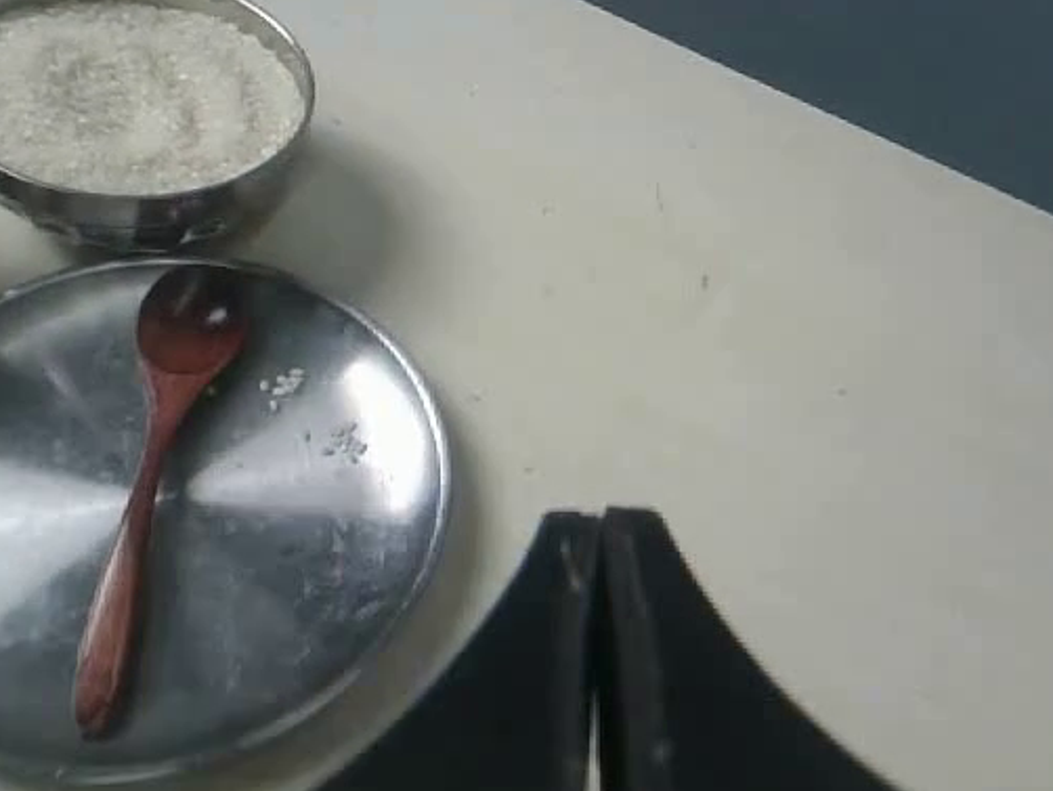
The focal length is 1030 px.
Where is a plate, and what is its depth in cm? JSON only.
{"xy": [303, 508], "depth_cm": 38.4}
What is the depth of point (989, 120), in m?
0.826
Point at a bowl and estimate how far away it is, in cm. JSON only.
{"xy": [124, 223], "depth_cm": 38.5}
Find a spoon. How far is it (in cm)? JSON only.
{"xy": [189, 319], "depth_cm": 40.7}
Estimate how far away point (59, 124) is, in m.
0.399
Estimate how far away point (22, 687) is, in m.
0.324
